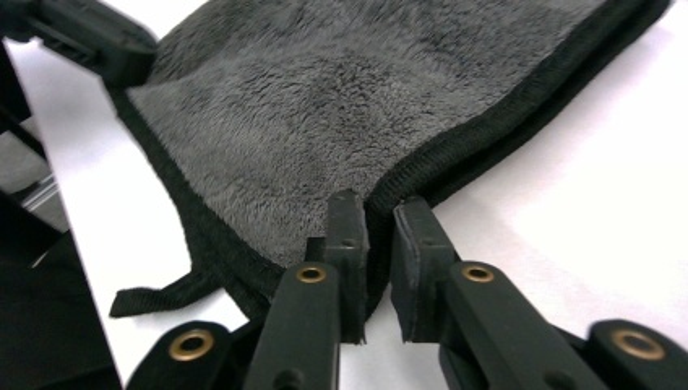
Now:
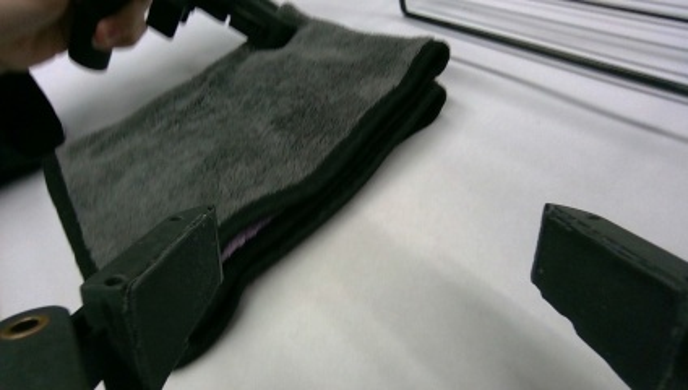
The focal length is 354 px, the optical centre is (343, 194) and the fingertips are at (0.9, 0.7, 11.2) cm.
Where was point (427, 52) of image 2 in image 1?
out of view
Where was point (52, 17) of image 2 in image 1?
out of view
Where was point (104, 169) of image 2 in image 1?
[185, 89]
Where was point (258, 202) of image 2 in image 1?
[435, 139]
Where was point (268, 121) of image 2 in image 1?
[416, 38]
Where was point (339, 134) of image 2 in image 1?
[536, 53]
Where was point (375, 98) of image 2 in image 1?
[585, 8]
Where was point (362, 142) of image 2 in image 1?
[576, 61]
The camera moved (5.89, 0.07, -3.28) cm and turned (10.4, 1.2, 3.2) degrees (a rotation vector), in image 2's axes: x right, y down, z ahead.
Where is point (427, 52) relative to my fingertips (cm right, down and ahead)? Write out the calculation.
Same point in image 1: out of view, so can't triangulate
Depth by eye ≈ 17.1 cm
Right of the camera = (x - centre x) * depth / focal length = (427 - 343) * 17.1 / 354 = 4.1 cm
Down from the camera = (y - centre y) * depth / focal length = (52 - 194) * 17.1 / 354 = -6.9 cm
Offset = (right, down, depth) - fingertips = (4.1, -6.9, 17.1) - (0.9, 0.7, 11.2) = (3.2, -7.6, 5.9) cm
If I closed now, would that point be between the fingertips? no
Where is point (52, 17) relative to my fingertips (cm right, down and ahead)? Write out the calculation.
Same point in image 1: out of view, so can't triangulate
Depth by eye ≈ 21.0 cm
Right of the camera ≈ -17.4 cm
Down from the camera ≈ -10.6 cm
Offset = (right, down, depth) - fingertips = (-17.4, -10.6, 21.0) - (0.9, 0.7, 11.2) = (-18.3, -11.3, 9.8) cm
If I closed now, would that point be between the fingertips? no
